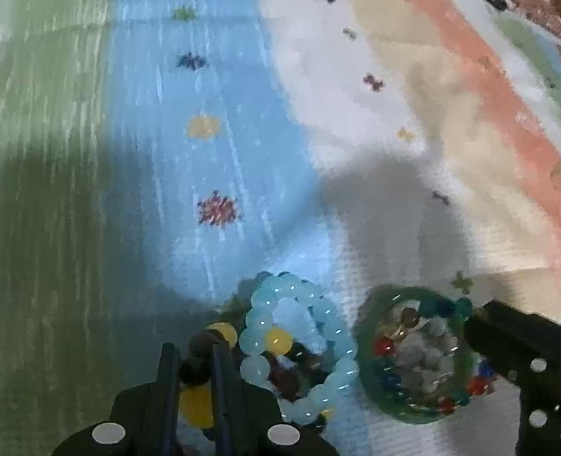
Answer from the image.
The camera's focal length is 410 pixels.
What is the depth value of the striped cloth seen at (53,151)? Answer in a sentence.
The striped cloth seen at (53,151) sits about 20 cm away.
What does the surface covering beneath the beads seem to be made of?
It seems to be made of printed fabric.
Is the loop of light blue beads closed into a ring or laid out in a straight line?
Closed into a ring
depth of the spot at pixel (295,293)
Answer in a sentence.
It's about 20 cm away.
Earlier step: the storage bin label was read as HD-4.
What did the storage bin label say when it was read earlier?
HD-4
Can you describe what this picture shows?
Beaded loops, including a light blue one and a green ring with multicoloured beads, lie on a colourful striped cloth near dark gripper parts at the edges of the view.
Find the depth of the spot at pixel (216,242). Tell me briefly.
20 cm from the camera.
